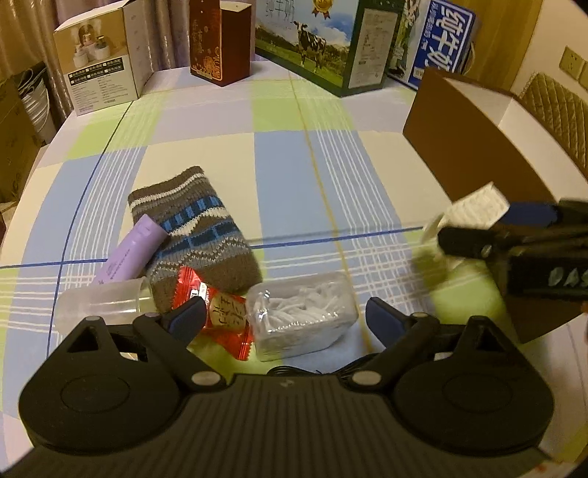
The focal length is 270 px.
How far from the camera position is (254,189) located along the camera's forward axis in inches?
11.26

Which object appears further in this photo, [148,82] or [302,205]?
[148,82]

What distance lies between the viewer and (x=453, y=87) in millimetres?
246

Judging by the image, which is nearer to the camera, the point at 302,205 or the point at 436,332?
the point at 436,332

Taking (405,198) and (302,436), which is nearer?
(302,436)

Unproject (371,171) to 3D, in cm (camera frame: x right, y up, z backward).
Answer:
(10.1, 7.8, -32.0)

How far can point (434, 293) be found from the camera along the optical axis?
232mm

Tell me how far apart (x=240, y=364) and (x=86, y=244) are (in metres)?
0.199

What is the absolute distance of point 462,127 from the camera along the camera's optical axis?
252 mm

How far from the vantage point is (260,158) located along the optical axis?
315 mm

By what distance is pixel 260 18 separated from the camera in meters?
0.444

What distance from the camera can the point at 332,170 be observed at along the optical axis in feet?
1.026

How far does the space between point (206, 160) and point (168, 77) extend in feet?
0.973

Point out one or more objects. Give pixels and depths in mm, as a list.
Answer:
- smooth lilac tube (129, 254): 197 mm
- glossy red candy wrapper (217, 313): 174 mm
- translucent cylindrical bottle (103, 305): 152 mm
- knitted pouch (199, 239): 221 mm

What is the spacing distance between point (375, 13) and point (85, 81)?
48.4 centimetres

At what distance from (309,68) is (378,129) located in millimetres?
184

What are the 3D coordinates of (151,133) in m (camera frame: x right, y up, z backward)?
(-0.193, 0.142, -0.333)

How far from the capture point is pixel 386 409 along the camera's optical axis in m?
0.049
